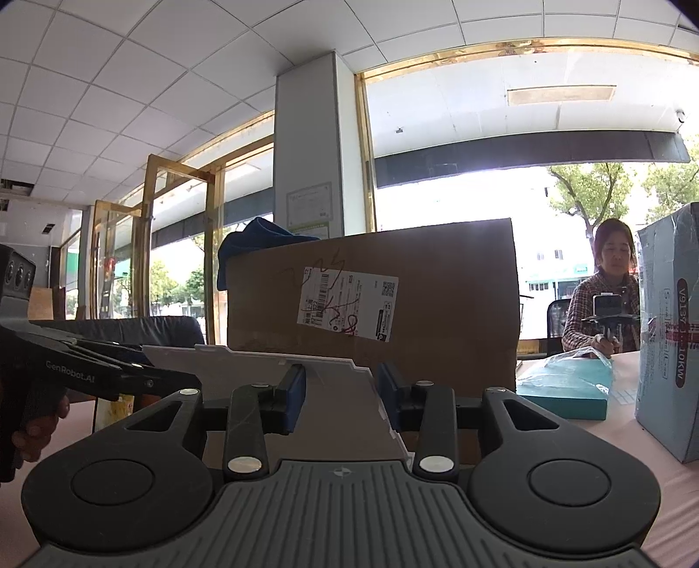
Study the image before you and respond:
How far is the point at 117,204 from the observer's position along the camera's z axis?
338.7 centimetres

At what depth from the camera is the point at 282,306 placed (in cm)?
44.7

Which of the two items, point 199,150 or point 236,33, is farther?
point 199,150

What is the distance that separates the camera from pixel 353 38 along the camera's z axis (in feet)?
5.606

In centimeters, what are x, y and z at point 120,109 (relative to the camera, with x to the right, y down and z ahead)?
(-185.9, -156.0, 198.6)

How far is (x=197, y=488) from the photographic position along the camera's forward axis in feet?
0.154

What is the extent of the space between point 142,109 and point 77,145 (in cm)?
99.2

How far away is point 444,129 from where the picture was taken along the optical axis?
3.034m

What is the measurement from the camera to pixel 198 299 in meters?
3.274

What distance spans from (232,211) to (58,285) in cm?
401.7

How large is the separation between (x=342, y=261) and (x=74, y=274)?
5.630 m

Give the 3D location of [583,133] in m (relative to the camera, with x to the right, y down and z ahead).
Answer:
(2.816, -1.835, 2.618)

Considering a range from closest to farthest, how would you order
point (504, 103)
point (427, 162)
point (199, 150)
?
point (504, 103) → point (199, 150) → point (427, 162)

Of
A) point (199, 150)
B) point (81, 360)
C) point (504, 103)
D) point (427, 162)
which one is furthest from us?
point (427, 162)

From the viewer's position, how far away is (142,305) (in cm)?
231.4

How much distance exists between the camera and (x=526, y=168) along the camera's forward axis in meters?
3.025

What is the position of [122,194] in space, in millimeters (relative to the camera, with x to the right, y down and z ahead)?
(-2943, -1341, 3592)

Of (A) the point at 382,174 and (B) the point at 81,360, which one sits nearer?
(B) the point at 81,360

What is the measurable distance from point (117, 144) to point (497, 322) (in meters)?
3.578

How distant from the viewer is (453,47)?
1.745 m

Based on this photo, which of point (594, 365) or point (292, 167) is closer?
point (594, 365)

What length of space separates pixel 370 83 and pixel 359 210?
1.265m

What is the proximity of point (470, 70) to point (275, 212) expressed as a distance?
78.43 inches
